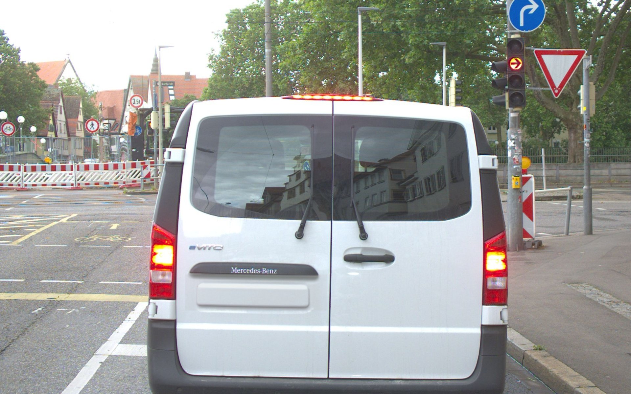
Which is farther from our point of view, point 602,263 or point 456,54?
point 456,54

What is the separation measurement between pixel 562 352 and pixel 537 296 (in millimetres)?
3310

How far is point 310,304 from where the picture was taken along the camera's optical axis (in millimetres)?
5411

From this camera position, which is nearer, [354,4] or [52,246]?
[52,246]

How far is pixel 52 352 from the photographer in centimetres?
895

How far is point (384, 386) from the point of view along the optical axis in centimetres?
548

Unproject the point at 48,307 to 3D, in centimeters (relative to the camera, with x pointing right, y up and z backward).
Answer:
(-268, -115, -1138)

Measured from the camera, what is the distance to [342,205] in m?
5.43

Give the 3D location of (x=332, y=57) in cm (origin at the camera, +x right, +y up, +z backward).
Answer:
(82, 572, -4790)

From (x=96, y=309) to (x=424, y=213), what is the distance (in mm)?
6493

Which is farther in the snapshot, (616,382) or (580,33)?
(580,33)

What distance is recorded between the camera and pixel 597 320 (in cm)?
1048

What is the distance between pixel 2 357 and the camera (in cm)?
879

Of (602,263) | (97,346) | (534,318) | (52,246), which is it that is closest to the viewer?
(97,346)

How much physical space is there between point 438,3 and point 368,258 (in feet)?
123

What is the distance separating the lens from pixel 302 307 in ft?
18.0

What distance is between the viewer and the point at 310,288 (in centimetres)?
548

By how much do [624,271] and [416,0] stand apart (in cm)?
2826

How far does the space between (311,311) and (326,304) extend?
8cm

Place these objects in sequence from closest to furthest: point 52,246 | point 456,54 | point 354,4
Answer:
point 52,246, point 354,4, point 456,54

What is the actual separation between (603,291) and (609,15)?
3828cm

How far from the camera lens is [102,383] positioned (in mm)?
7813

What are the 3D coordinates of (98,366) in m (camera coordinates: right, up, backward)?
(-1.61, -1.29, -8.40)
